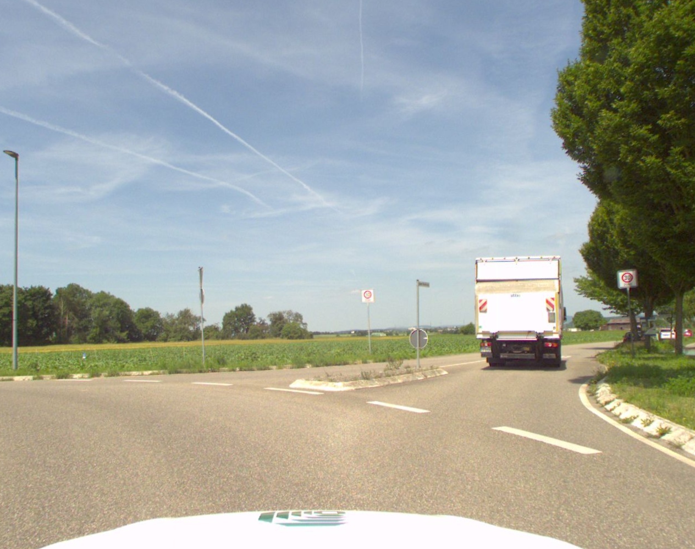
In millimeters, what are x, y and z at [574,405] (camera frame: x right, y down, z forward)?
(3864, 2276, 9573)

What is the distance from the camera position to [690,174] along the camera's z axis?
8704 mm

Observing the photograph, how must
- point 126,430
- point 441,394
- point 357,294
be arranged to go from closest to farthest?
point 126,430 → point 441,394 → point 357,294

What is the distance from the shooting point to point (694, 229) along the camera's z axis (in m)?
9.70

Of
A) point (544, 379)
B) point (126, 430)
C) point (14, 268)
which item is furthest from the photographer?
point (14, 268)

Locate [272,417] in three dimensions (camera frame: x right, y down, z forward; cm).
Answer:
(-122, 225, 822)

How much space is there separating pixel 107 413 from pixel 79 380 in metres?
9.33

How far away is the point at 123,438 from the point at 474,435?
4.55m

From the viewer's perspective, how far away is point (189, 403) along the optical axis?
9737 mm

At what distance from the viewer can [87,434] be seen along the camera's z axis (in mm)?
6755

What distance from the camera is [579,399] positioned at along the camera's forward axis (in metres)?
10.2

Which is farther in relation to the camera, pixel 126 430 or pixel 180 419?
pixel 180 419

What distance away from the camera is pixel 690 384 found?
926cm

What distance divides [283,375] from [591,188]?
998 centimetres

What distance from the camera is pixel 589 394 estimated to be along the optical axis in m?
11.0

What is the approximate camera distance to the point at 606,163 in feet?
33.4

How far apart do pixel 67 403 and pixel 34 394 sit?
2731 millimetres

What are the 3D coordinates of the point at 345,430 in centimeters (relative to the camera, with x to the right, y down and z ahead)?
(-8, 211, 718)

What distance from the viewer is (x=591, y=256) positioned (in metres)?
26.6

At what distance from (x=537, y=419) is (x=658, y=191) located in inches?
197

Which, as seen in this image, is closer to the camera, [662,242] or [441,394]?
[662,242]

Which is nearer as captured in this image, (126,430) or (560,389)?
(126,430)

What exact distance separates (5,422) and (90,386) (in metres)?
6.78
